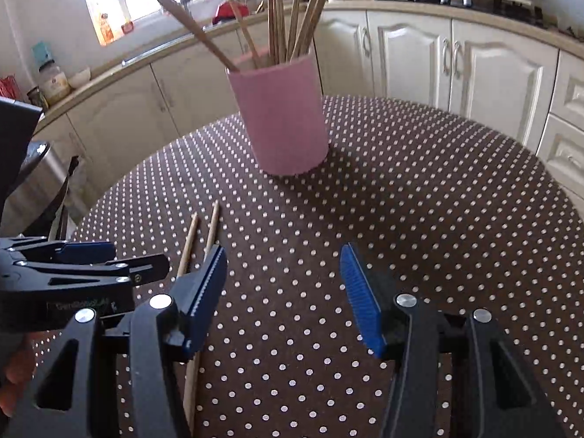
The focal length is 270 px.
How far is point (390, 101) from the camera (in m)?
0.377
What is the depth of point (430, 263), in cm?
18.3
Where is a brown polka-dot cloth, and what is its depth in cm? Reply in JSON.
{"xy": [446, 204], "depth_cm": 22.0}
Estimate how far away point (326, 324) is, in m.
0.170
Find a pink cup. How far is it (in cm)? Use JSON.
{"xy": [278, 99], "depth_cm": 23.8}
